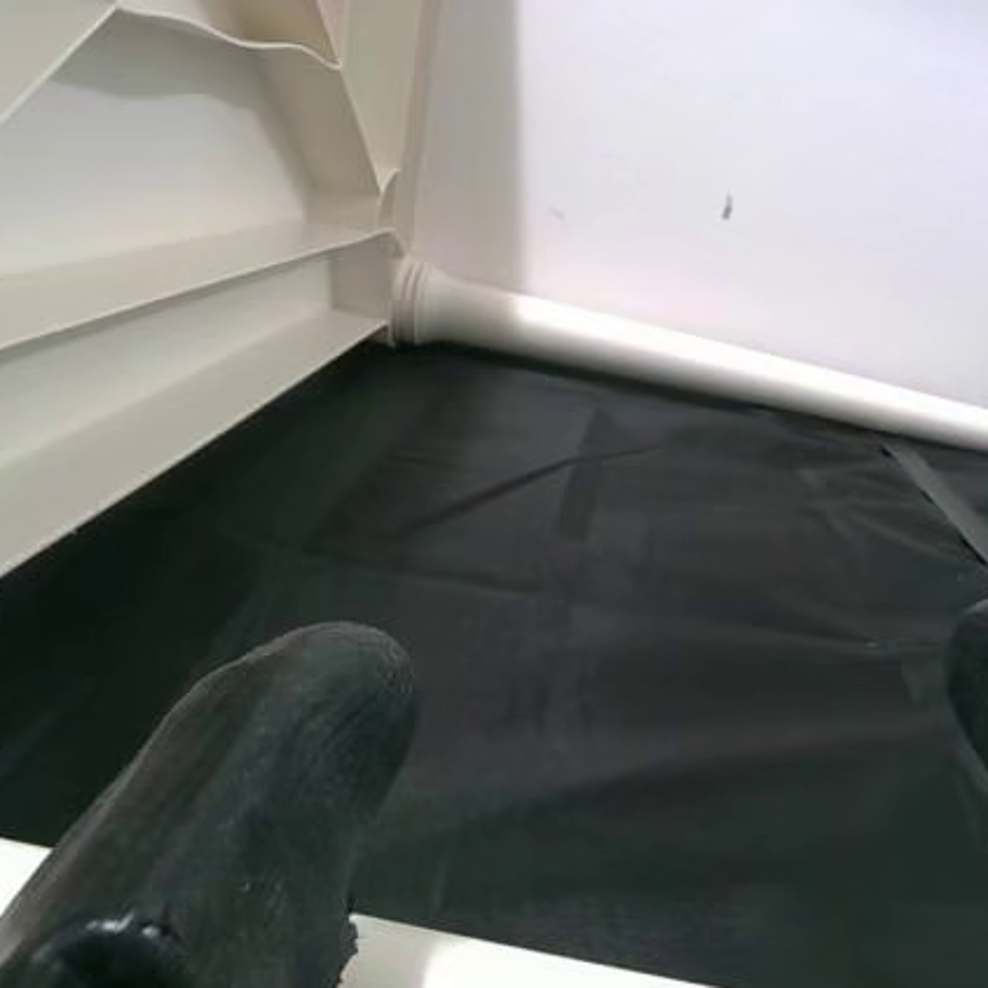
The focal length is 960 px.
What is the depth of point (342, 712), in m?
0.080
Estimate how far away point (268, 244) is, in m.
0.379
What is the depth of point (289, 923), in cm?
7.0
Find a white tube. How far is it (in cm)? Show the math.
Position in the image: (438, 305)
Edges: (396, 297), (973, 448)
Span in pixels = √((973 − 396)² + (448 − 297)²) = 596 px
Real span ≈ 34.5 cm
Depth = focal length × real span / span in pixels = 960 × 34.5 / 596 = 55.6 cm
